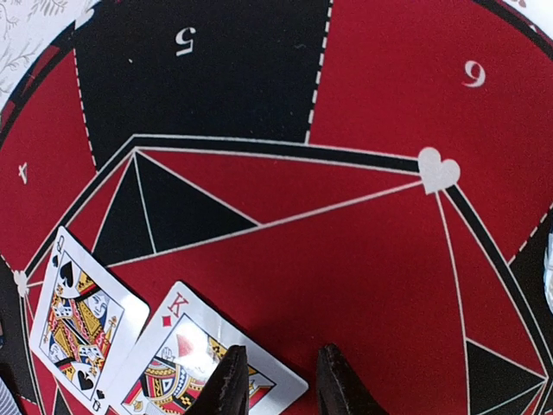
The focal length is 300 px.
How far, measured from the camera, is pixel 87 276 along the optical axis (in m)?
0.107

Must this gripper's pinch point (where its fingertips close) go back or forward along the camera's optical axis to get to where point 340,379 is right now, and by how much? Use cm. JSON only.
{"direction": "back", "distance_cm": 2.6}

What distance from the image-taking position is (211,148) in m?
0.101

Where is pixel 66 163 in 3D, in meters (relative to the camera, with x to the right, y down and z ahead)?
(-0.100, -0.020, 0.113)

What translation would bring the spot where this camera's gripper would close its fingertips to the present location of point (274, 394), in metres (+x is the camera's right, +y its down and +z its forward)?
(-0.003, 0.017, 0.000)

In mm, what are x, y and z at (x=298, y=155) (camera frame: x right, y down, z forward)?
(7, -17, 96)

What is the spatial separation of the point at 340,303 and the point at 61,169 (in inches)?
5.30

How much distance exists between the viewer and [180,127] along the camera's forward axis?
10.3 cm

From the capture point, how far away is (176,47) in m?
0.105

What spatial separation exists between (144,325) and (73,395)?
3.13 inches

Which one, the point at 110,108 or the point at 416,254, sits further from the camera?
the point at 110,108

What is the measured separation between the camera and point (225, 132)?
10.0 cm

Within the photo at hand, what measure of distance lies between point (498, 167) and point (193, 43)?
0.414 ft

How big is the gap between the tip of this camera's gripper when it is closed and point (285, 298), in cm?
2.1

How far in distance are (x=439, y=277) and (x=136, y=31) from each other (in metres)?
0.161

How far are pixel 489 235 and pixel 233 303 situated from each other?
0.094 metres

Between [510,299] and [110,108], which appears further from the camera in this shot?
[110,108]

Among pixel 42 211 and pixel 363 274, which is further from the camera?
pixel 42 211

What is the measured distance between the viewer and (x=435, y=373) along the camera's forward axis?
0.086 m

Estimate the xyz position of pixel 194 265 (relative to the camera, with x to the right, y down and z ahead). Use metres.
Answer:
(-0.030, 0.021, 0.100)

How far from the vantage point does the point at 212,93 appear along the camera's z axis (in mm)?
102

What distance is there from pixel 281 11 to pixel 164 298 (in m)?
0.119

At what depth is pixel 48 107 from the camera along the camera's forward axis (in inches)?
4.63

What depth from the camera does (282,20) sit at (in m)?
0.099

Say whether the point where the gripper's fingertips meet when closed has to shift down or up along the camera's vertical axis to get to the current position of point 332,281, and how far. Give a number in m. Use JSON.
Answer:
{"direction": "up", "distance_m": 0.028}
